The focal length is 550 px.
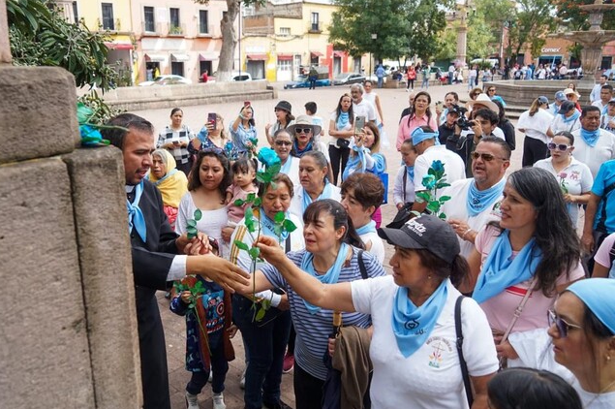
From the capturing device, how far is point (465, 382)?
239 centimetres

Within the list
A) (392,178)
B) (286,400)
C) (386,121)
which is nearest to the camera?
(286,400)

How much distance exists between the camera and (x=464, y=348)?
2379mm

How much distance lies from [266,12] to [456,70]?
67.0ft

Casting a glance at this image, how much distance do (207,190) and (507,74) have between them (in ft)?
166

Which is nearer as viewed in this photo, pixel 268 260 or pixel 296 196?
pixel 268 260

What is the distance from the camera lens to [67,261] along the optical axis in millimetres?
1733

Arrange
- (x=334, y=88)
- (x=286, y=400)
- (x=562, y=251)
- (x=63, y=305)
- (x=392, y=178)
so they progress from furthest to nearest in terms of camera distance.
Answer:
(x=334, y=88) → (x=392, y=178) → (x=286, y=400) → (x=562, y=251) → (x=63, y=305)

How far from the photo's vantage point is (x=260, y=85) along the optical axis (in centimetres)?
2831

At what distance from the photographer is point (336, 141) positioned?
9.22 m

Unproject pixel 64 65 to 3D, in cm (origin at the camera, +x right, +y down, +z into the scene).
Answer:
(-205, -117, 470)

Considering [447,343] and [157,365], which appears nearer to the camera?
[447,343]

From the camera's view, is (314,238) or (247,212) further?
(314,238)

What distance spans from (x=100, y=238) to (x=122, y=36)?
4400 cm

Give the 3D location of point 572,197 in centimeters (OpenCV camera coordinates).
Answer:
(252, -7, 517)

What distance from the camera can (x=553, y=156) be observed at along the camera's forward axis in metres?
5.45

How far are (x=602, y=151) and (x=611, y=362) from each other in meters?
5.37

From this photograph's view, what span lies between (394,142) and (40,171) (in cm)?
1464

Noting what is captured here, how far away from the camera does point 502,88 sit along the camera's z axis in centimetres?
2379

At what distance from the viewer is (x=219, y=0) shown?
155ft

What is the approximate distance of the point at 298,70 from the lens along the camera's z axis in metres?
52.9

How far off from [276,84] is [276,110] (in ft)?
125

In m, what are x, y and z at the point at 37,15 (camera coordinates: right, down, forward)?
(-2.03, -1.42, 4.18)
